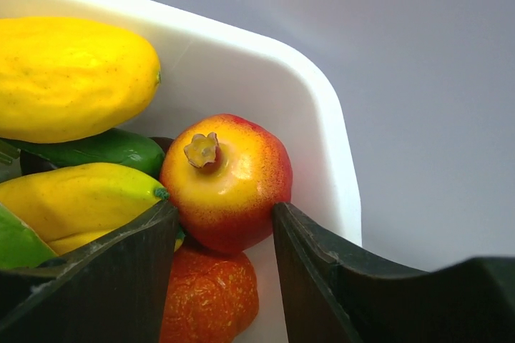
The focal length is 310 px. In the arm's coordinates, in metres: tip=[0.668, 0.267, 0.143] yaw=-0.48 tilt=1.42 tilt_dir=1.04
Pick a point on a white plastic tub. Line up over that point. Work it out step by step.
White plastic tub: at (236, 73)
Spot straight below the gripper: (223, 207)
Offset right in the picture ~ 0.004 m
Offset up in the picture ~ 0.082 m
Picture right, in the arm's axes = (cos(yaw), sin(yaw)) = (cos(-0.48), sin(-0.48)) = (0.887, -0.462)
Picture up, in the arm's axes = (-sin(yaw), cos(yaw)) = (0.462, 0.887)
Move = offset right * picture right + offset up * picture up = 0.004 * (0.887, -0.462) + 0.082 * (0.462, 0.887) = (0.041, 0.071) m
New position = tip + move = (0.668, 0.267) + (0.041, 0.071) = (0.709, 0.338) m
Length of the move = sqrt(0.041**2 + 0.071**2) = 0.082 m
Lined up before the move (within 0.02 m)? 0.082 >= 0.02, so no
